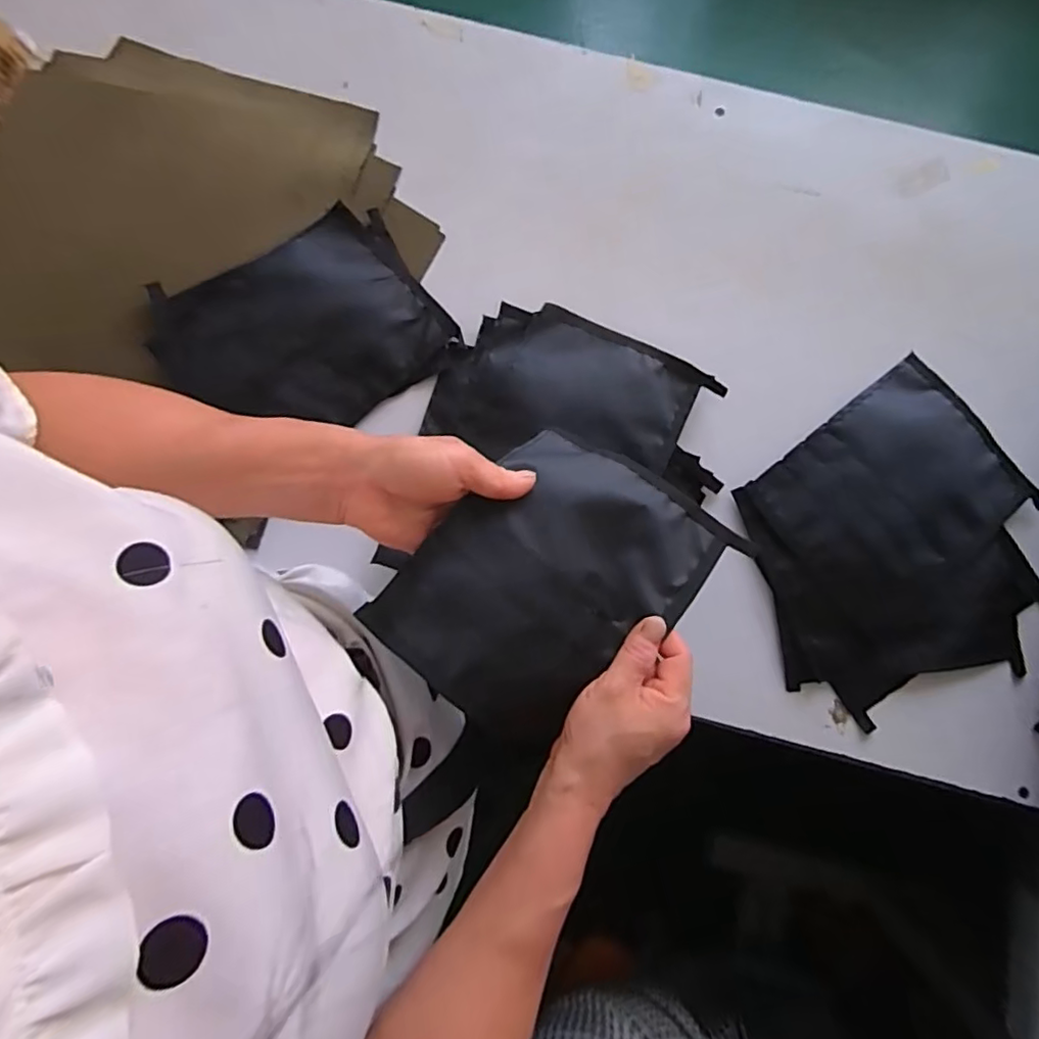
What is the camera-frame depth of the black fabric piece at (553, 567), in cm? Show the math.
Edge pixels: (662, 478), (446, 701)
Real size across the line of sight ≈ 19.7 cm
Apparent size = √((662 - 446)² + (701 - 478)²) = 310 px
Focal length ≈ 600 px
Depth = focal length · real size / apparent size = 600 · 19.7 / 310 = 38.1 cm
